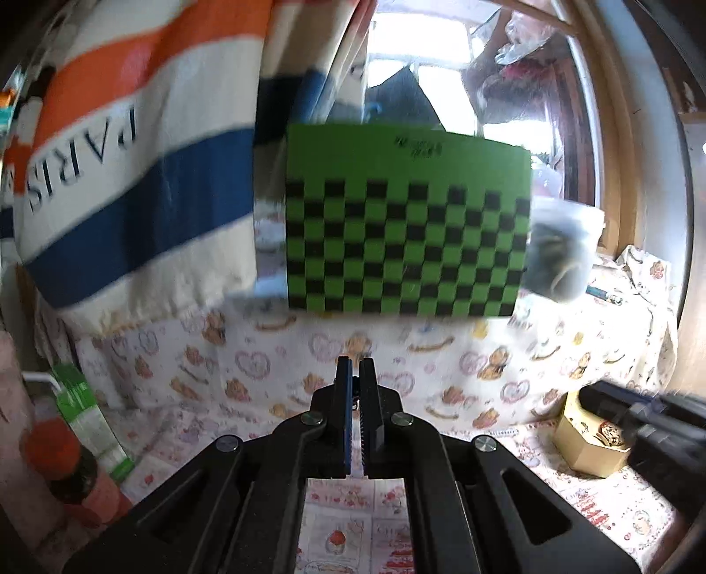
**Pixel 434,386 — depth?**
Depth: 23 centimetres.

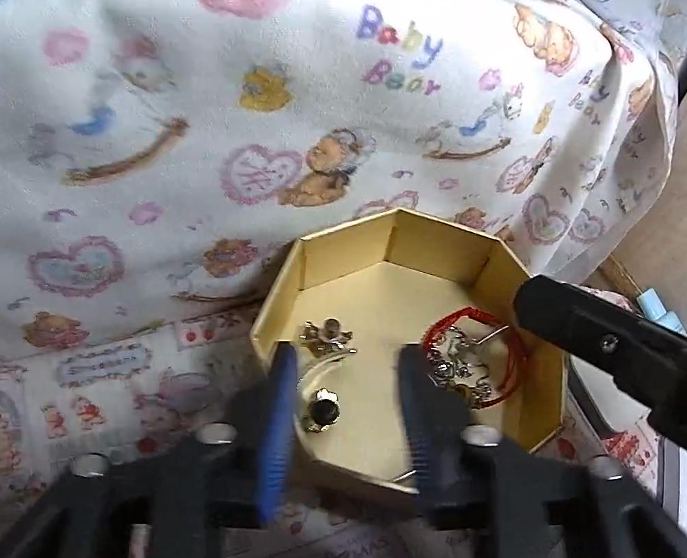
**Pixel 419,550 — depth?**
Depth: 14 centimetres.

